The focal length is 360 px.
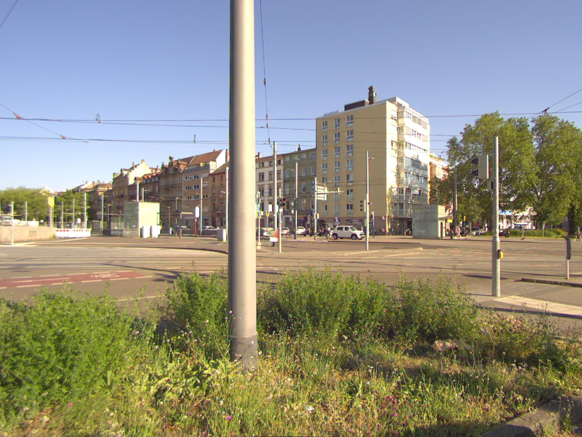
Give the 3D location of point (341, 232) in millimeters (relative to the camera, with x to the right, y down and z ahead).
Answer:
(5928, 1551, 41673)

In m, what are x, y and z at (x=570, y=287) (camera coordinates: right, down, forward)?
(6.85, 1.61, 8.71)

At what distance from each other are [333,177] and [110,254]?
56452 millimetres

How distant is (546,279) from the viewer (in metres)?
9.88

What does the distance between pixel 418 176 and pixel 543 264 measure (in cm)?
6069

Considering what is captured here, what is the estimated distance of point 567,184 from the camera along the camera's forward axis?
174ft

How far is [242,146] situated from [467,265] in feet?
40.7

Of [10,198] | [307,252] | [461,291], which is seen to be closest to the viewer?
[461,291]

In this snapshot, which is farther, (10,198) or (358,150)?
(358,150)

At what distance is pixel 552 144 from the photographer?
183 feet

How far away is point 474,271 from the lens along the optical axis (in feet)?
38.3

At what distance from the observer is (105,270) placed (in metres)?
11.6

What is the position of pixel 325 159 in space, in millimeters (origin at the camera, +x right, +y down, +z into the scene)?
(6807, -11296, 71627)

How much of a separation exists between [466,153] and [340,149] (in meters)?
23.2

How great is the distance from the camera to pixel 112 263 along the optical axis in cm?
1354

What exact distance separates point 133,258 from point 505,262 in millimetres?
15702

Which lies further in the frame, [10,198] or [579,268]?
[10,198]

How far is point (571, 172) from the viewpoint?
55.9 m

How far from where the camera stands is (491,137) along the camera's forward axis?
26.7ft

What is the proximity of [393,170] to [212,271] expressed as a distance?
6497 cm

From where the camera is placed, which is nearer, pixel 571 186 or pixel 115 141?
pixel 115 141

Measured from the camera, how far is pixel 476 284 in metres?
9.46

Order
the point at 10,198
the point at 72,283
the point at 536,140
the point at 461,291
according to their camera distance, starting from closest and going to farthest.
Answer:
the point at 461,291, the point at 72,283, the point at 10,198, the point at 536,140
